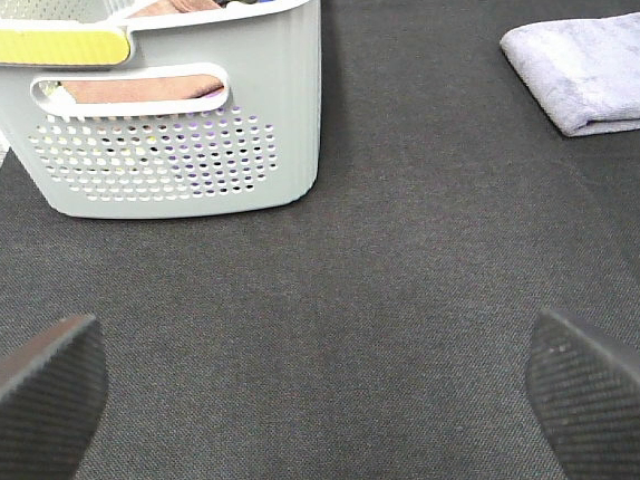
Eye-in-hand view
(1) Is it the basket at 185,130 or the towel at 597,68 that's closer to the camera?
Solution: basket
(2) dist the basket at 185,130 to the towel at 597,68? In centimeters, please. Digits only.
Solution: 37.7
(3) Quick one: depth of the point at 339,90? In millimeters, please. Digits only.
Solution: 534
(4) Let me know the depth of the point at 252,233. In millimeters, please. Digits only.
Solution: 434
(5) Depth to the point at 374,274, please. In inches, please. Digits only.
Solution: 16.1
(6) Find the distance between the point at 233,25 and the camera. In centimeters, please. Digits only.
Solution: 29.5
